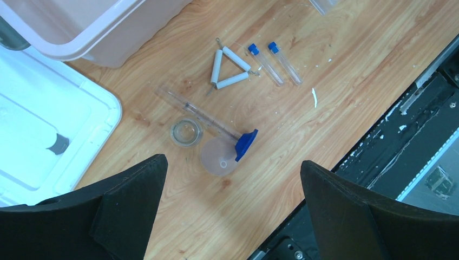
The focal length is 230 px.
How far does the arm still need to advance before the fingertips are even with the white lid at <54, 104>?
Around 6.7 in

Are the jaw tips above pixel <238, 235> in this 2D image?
Yes

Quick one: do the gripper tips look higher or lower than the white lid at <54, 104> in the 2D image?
Lower

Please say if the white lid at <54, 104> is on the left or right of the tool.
Left

